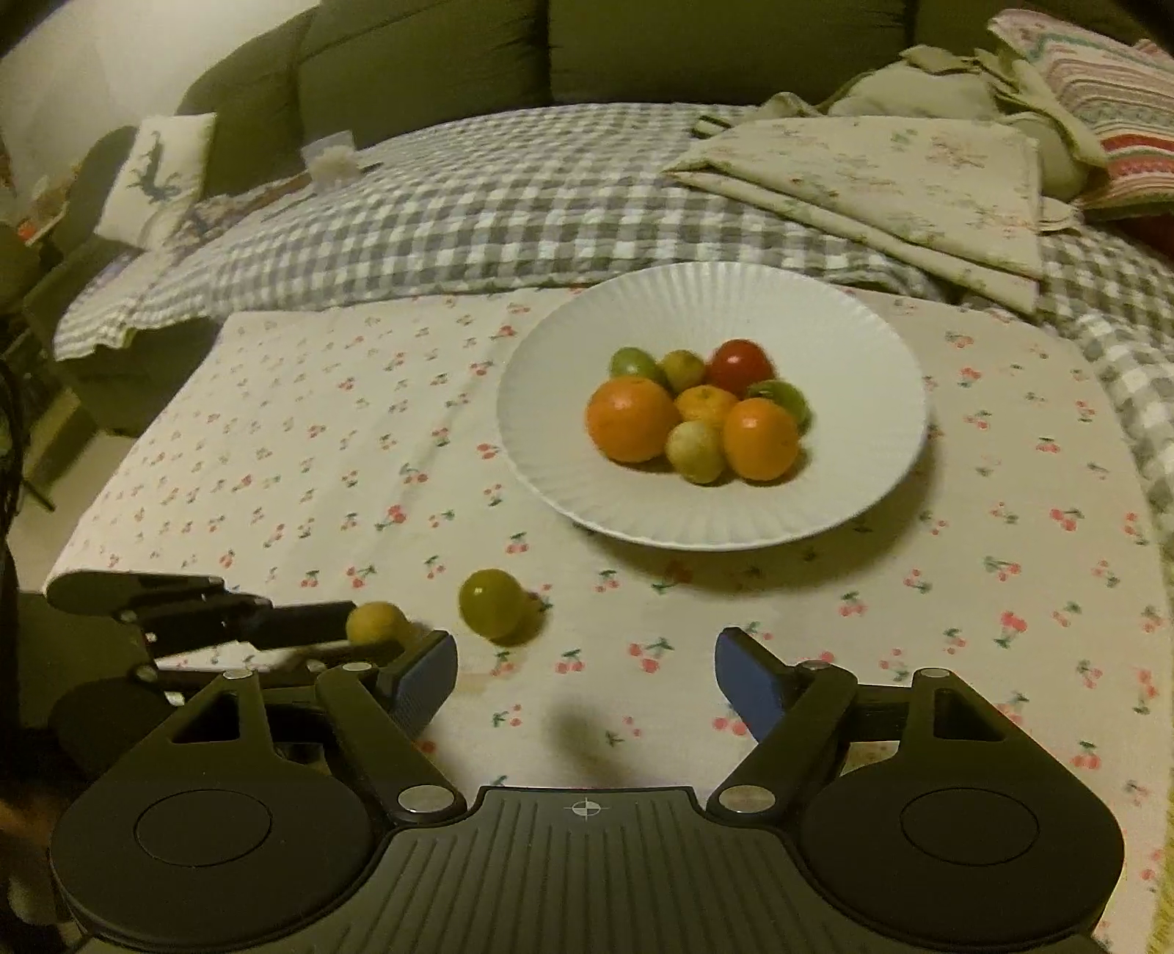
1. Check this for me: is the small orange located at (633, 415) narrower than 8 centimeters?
Yes.
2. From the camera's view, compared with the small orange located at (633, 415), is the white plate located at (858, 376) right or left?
right
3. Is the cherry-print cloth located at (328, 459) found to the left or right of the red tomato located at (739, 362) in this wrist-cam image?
left
